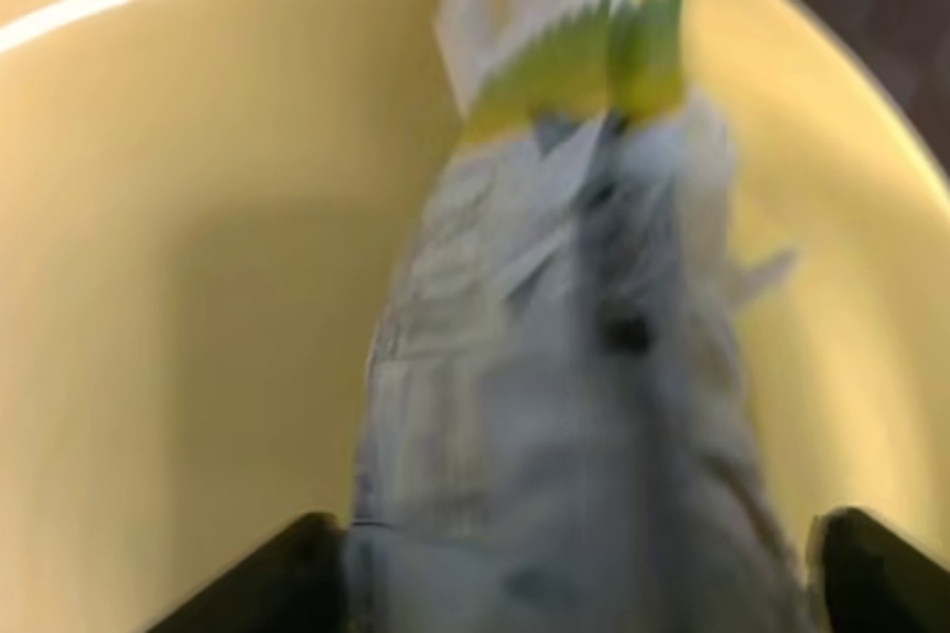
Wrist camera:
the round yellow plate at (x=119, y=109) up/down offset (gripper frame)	4.4 cm up
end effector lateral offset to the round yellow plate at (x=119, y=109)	6.4 cm left
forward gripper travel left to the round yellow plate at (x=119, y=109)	4.0 cm
